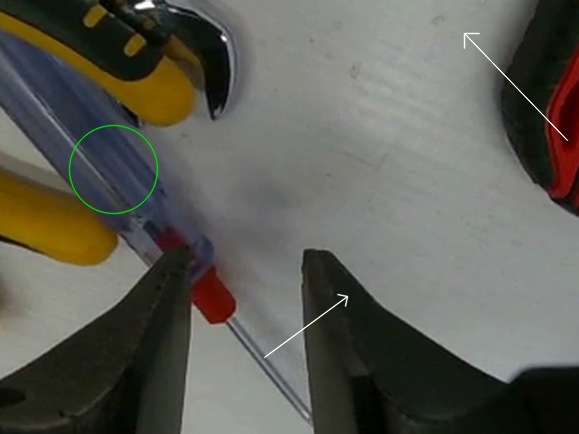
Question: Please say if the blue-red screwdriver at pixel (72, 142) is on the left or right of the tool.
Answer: left

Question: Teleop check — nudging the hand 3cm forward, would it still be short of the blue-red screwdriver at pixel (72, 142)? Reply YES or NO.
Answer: NO

